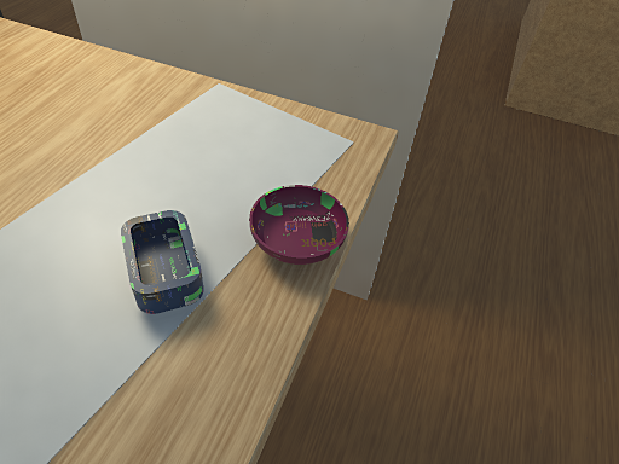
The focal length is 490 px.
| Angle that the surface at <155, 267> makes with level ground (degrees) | 0° |
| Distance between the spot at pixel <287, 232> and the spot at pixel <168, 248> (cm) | 11.9 cm |
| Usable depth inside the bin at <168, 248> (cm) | 2.3 cm |
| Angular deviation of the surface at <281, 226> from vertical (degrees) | 90° |
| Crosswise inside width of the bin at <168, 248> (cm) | 4.4 cm |
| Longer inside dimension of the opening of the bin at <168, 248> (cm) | 7.6 cm |
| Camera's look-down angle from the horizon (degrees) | 48° |
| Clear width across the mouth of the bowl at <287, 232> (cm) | 9.5 cm |
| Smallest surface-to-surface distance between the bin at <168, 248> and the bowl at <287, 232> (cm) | 5.6 cm |
